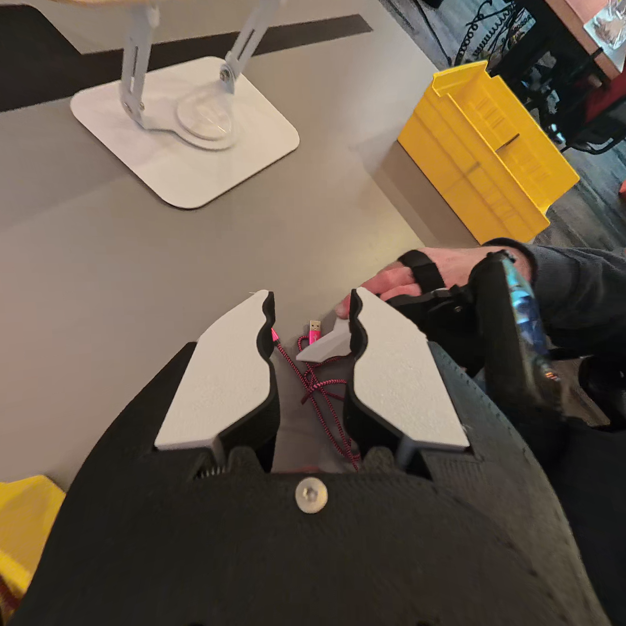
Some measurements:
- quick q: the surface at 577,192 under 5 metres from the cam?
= yep
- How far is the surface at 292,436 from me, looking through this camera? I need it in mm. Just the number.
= 262
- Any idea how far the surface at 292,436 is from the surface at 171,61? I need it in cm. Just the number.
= 48.4
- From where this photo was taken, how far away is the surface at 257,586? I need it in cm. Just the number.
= 3.9
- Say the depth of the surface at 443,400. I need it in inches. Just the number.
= 2.8
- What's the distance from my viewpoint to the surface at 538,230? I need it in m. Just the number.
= 0.403
